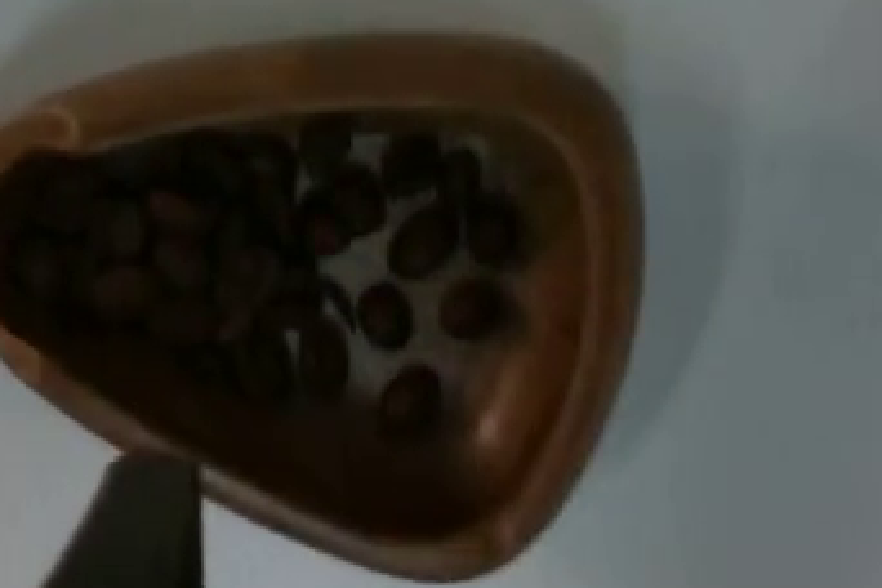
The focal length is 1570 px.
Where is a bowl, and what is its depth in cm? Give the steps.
Pixel: (447, 504)
Edge pixels: (288, 42), (288, 535)
Apparent size = 535 - 42 = 493 px
Real size ≈ 6.7 cm
Depth = focal length * real size / apparent size = 1570 * 6.7 / 493 = 21.3 cm
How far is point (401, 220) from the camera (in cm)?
21.9
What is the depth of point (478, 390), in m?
0.219
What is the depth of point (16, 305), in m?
0.215
